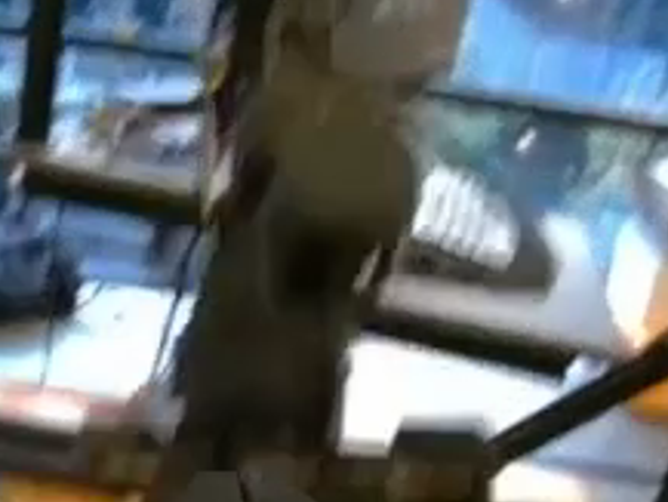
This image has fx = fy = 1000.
Check: the spot at pixel (555, 16) nearer than 150 centimeters to camera? Answer yes or no.
no
What's the camera depth reading for the spot at pixel (524, 137) in cm?
361 centimeters
Depth ordering question: the spot at pixel (435, 217) in front of the spot at pixel (571, 183) relative to the camera? Answer yes or no.
yes
The spot at pixel (444, 315) or the spot at pixel (577, 44): which one is nearer the camera?
the spot at pixel (444, 315)
Camera distance of the spot at pixel (512, 100) in cm?
358 centimeters
For the log: distance between the spot at pixel (435, 217) and the spot at pixel (555, 16) in cm?
231 centimeters
